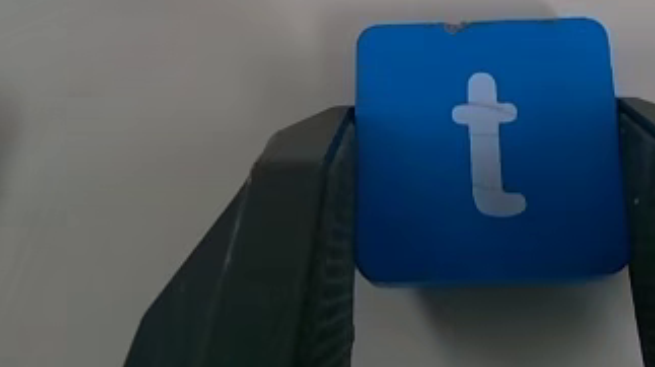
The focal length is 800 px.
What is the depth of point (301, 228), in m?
0.07
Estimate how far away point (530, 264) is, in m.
0.09
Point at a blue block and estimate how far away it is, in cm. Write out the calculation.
Location: (489, 175)
Edges: (485, 23), (493, 283)
Span in pixels = sqrt((493 - 485)^2 + (283 - 23)^2) = 260 px
True span: about 3.1 cm
Distance from the camera = focal length * true span / span in pixels = 800 * 3.1 / 260 = 9.5 cm
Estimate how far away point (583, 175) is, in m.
0.09
